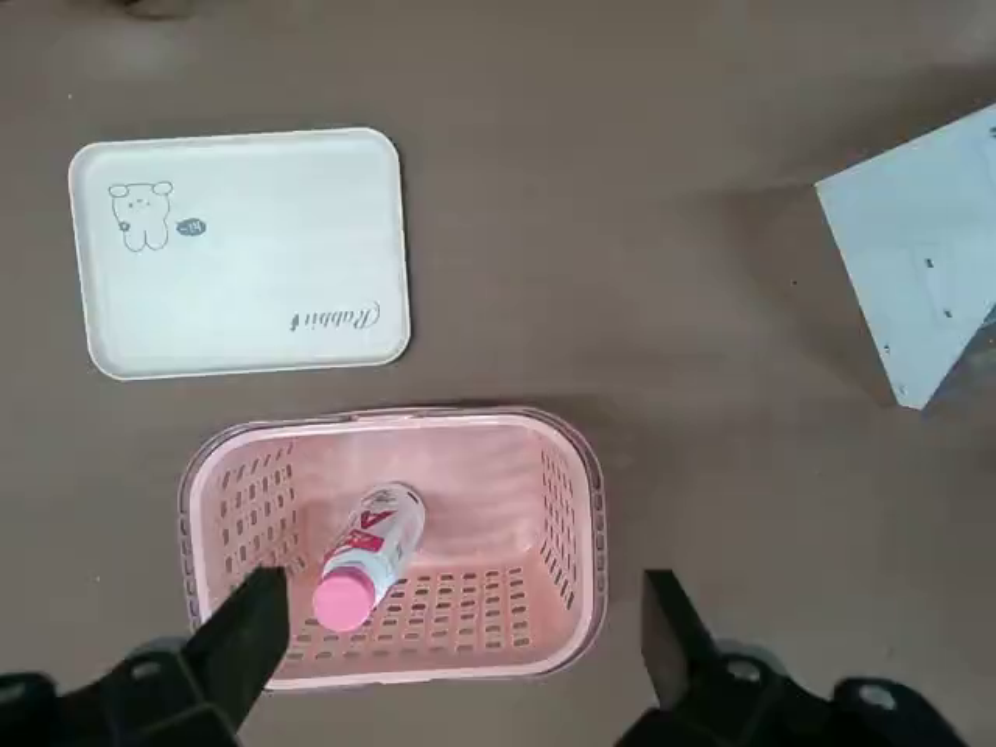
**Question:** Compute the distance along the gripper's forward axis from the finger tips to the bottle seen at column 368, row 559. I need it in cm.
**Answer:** 25.4

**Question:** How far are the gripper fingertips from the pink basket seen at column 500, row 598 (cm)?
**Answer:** 40.2

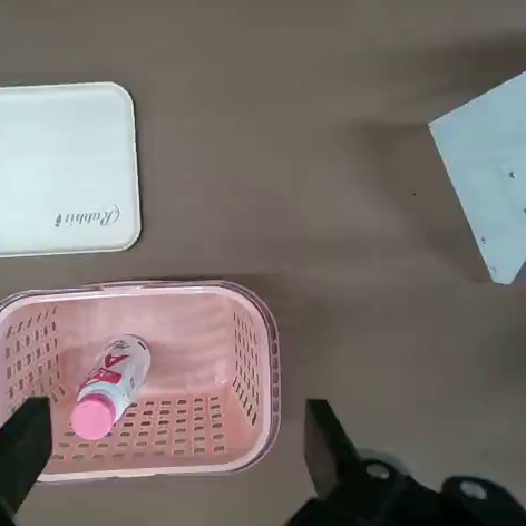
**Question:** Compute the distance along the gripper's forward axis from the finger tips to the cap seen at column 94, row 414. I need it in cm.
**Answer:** 22.6

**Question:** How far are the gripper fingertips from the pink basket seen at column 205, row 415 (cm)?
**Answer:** 41.0

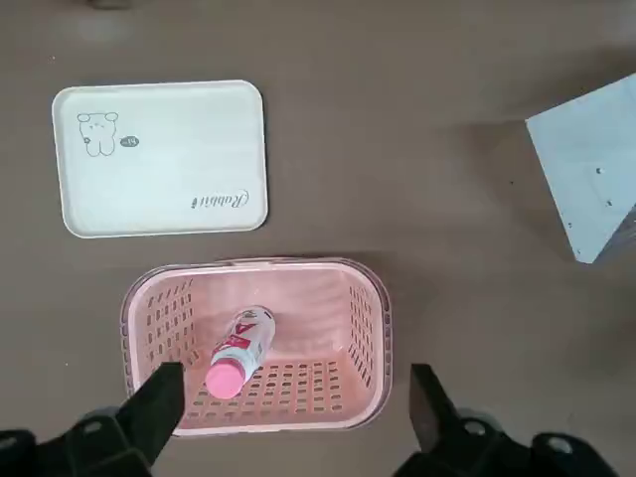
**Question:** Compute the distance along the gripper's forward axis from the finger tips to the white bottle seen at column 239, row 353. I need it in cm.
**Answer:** 25.6

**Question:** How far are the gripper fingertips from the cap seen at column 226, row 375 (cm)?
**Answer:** 27.0

